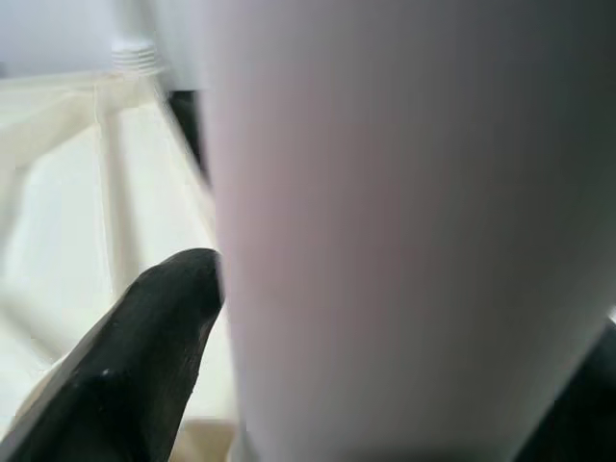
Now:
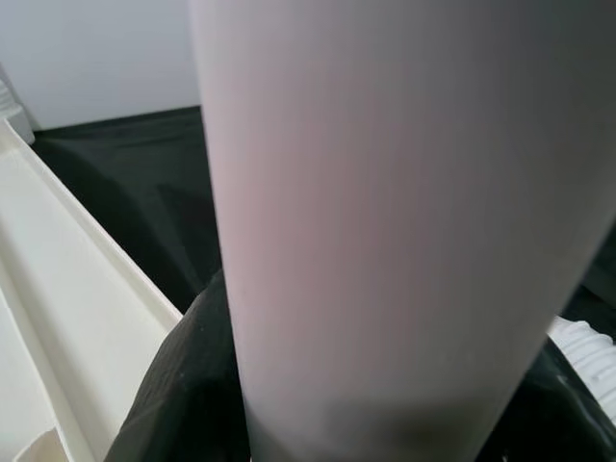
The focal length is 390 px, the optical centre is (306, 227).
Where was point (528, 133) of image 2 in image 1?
out of view
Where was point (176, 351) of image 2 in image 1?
on the gripper
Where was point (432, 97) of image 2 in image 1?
out of view
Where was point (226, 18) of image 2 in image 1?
out of view
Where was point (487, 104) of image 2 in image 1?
out of view
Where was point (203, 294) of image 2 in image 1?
on the gripper
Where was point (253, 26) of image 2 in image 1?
out of view
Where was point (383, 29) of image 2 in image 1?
out of view
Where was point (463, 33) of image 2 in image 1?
out of view
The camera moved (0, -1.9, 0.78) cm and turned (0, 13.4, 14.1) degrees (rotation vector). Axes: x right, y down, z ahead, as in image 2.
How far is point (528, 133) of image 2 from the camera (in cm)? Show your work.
In image 1: out of view, so can't triangulate
Depth by eye: about 4.2 cm
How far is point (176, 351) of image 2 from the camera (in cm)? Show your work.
In image 1: it moves with the camera, so can't triangulate
Depth by eye: about 6.0 cm
